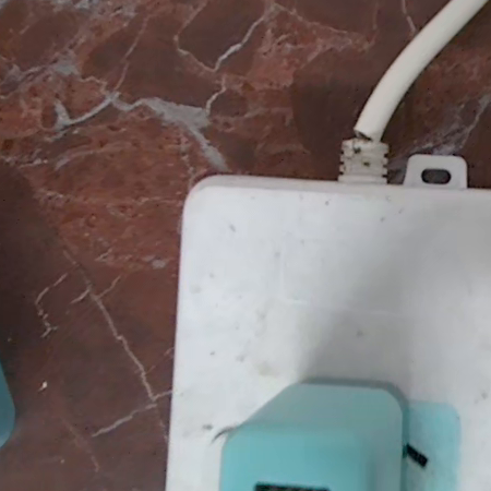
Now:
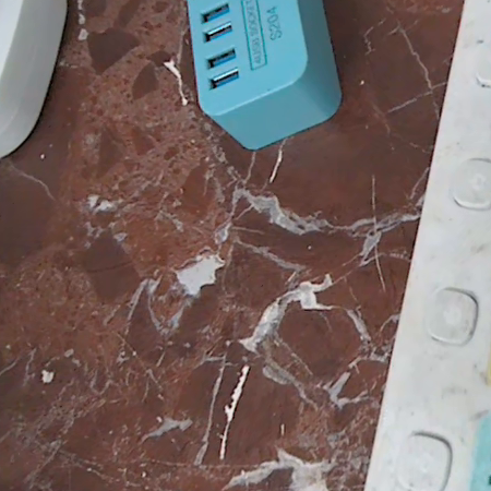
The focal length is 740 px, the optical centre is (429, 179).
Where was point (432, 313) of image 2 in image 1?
out of view
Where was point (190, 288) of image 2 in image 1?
out of view
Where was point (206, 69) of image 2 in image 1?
out of view
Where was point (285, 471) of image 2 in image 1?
out of view
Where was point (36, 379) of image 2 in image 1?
out of view
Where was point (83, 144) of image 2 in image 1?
out of view
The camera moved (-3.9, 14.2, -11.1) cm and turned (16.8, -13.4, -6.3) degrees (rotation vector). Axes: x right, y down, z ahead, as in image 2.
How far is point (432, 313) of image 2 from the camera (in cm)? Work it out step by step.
Same point in image 1: out of view, so can't triangulate
Estimated depth ≈ 23.5 cm
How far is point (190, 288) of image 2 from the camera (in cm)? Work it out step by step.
Same point in image 1: out of view, so can't triangulate
Estimated depth ≈ 30.6 cm
